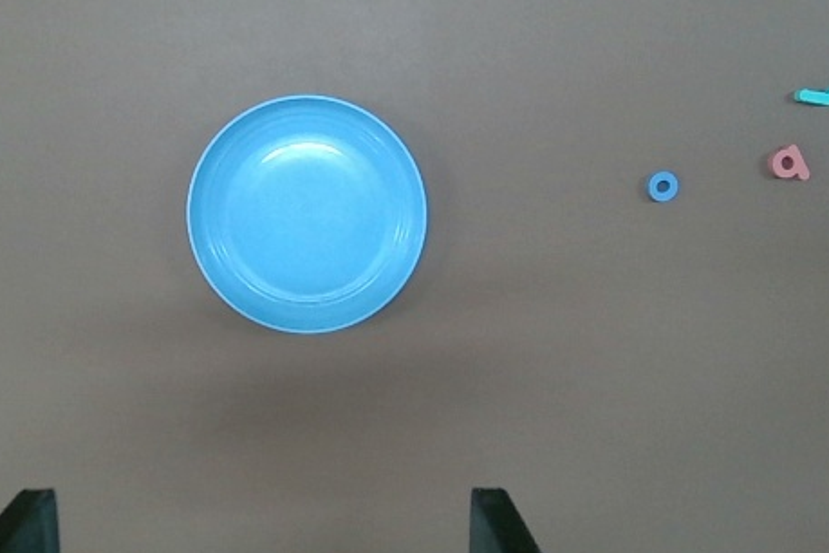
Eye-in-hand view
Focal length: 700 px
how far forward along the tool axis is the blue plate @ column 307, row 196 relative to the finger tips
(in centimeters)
43.2
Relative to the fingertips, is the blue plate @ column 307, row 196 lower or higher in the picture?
higher
